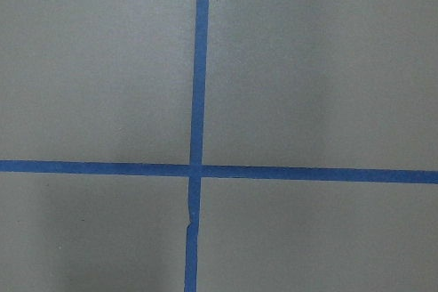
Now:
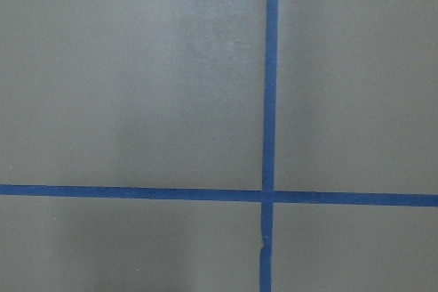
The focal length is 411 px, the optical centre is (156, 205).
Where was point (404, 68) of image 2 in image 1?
[339, 37]
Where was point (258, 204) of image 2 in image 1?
[186, 179]
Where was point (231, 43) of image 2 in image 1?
[161, 8]
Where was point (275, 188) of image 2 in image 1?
[203, 162]
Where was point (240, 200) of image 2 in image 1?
[167, 175]
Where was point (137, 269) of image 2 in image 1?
[60, 246]
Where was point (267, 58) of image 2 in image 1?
[198, 25]
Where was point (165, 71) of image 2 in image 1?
[92, 38]
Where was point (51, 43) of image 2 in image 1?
out of view
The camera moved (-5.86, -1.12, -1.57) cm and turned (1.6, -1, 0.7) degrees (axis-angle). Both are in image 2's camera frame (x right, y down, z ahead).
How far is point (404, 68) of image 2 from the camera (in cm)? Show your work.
In image 1: (339, 37)
Lens distortion: small
Corrected for the turn = (339, 37) rotated by (-1.6, 1, -0.7) degrees = (344, 47)
Parallax in x = 344 - 404 = -60 px
Pixels from centre = 344 - 156 = 188 px
Depth = (focal length · move right - pixels from centre · move ahead) / parallax = (411 · (-5.86) - 188 · (-1.57)) / (-60) = (-2408.46 - (-295.16)) / (-60) = -2113.3 / (-60) = 35.2 cm
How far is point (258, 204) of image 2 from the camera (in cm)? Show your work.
In image 1: (186, 179)
Lens distortion: small
Corrected for the turn = (186, 179) rotated by (-1.6, 1, -0.7) degrees = (193, 190)
Parallax in x = 193 - 258 = -65 px
Pixels from centre = 193 - 156 = 37 px
Depth = (focal length · move right - pixels from centre · move ahead) / parallax = (411 · (-5.86) - 37 · (-1.57)) / (-65) = (-2408.46 - (-58.09)) / (-65) = -2350.37 / (-65) = 36.2 cm
